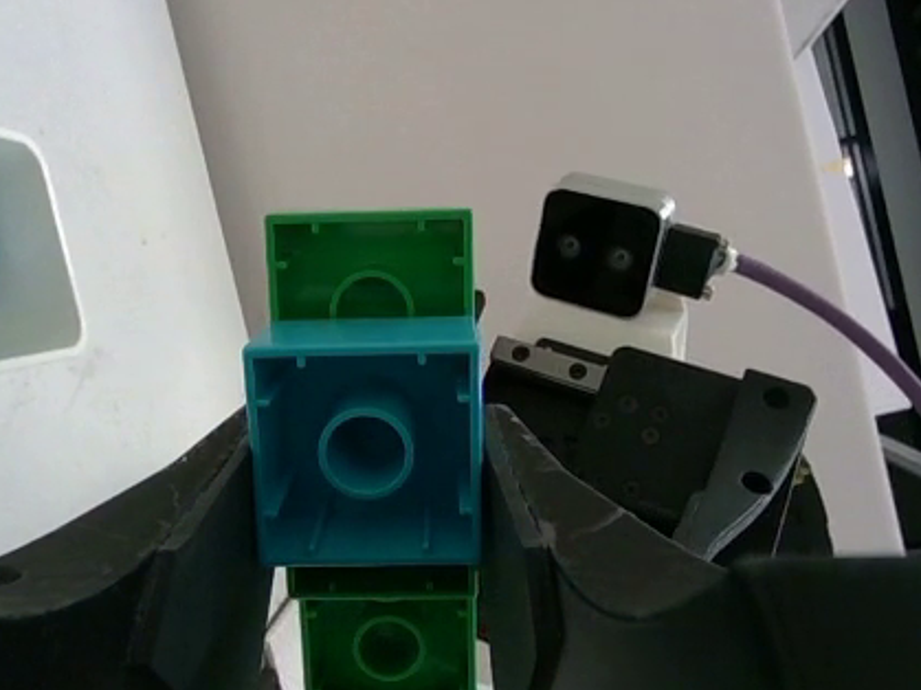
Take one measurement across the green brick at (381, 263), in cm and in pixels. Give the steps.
Real size ≈ 3.2 cm
Opposite edges: (270, 267), (472, 261)
Size in pixels = √((472 − 270)² + (267 − 261)²) = 202 px
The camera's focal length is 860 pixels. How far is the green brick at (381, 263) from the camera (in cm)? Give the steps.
Distance from the camera = focal length × real size ÷ size in pixels = 860 × 3.2 ÷ 202 = 13.6 cm
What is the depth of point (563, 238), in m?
0.299
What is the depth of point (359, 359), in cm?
12.2
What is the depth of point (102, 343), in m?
0.516
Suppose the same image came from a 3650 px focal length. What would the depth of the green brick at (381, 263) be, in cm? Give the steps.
Distance from the camera = focal length × real size ÷ size in pixels = 3650 × 3.2 ÷ 202 = 57.8 cm
